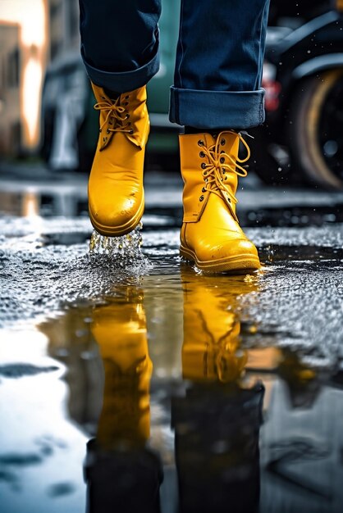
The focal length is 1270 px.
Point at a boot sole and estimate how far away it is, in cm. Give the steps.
Position in the image: (223, 262)
Edge pixels: (180, 254), (260, 266)
Size in the image = sqrt((260 - 180)^2 + (266 - 254)^2) = 81 px
Actual size: about 13.3 cm
Depth = focal length * actual size / size in the image = 1270 * 13.3 / 81 = 208.5 cm
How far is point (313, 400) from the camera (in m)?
1.437
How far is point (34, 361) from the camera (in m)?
1.550
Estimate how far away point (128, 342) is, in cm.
162.9
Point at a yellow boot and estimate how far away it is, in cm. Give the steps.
Position in the image: (118, 163)
Edge pixels: (112, 235), (125, 93)
Size in the image = sqrt((125 - 112)^2 + (235 - 93)^2) = 143 px
Actual size: about 25.9 cm
Depth = focal length * actual size / size in the image = 1270 * 25.9 / 143 = 230.0 cm
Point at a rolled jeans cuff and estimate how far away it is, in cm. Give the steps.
Position in the image: (217, 108)
Edge pixels: (170, 106), (263, 110)
Size in the image = sqrt((263 - 170)^2 + (110 - 106)^2) = 93 px
Actual size: about 16.1 cm
Depth = focal length * actual size / size in the image = 1270 * 16.1 / 93 = 219.9 cm
